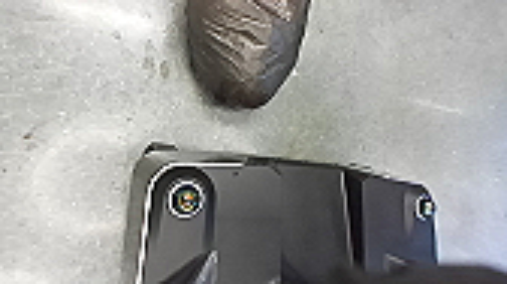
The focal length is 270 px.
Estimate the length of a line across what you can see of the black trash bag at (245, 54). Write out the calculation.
True size ≈ 23.6 cm
Edge pixels: (191, 54), (297, 54)
Size in pixels = 297 - 191 = 106 px
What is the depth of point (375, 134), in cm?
99.6
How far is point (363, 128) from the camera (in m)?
0.97
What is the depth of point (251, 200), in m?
0.47
